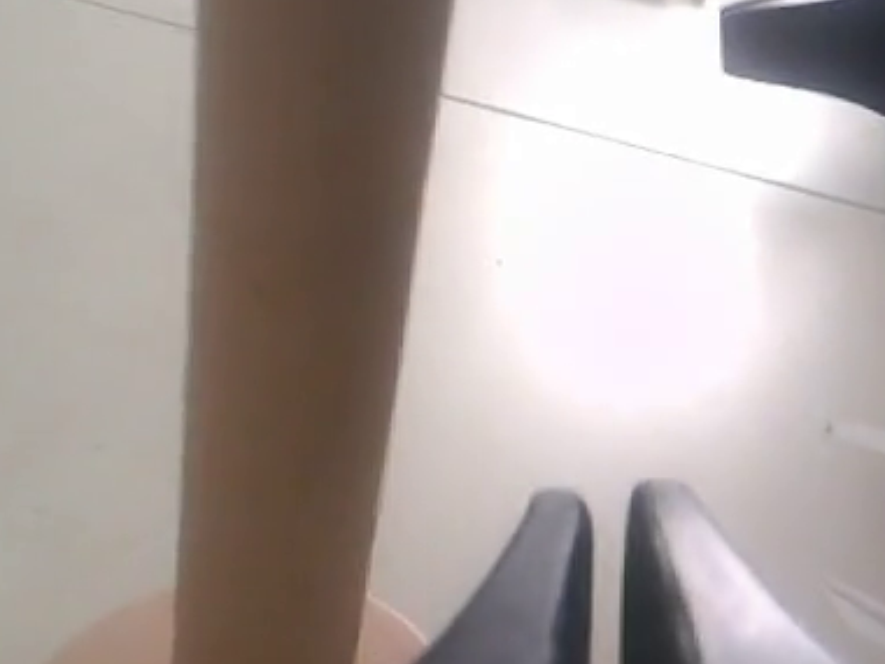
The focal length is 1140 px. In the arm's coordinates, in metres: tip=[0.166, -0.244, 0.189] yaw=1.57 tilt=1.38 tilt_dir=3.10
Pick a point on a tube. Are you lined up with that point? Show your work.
Tube: at (310, 273)
Going straight down, the gripper lands: below the picture
Gap right in the picture ≈ -0.056 m
Gap up in the picture ≈ 0.117 m
Picture right, in the arm's axes = (cos(yaw), sin(yaw)) = (cos(1.57), sin(1.57)) = (0.001, 1.000)
Picture up, in the arm's axes = (-sin(yaw), cos(yaw)) = (-1.000, 0.001)
Move = gap right × picture right + gap up × picture up = -0.056 × (0.001, 1.000) + 0.117 × (-1.000, 0.001) = (-0.117, -0.056) m
Goal = tip + move = (0.166, -0.244) + (-0.117, -0.056) = (0.049, -0.300) m
Distance to move = √((-0.117)² + (-0.056)²) = 0.130 m
Lined up (within 0.02 m)? 0.130 ≥ 0.02, so no
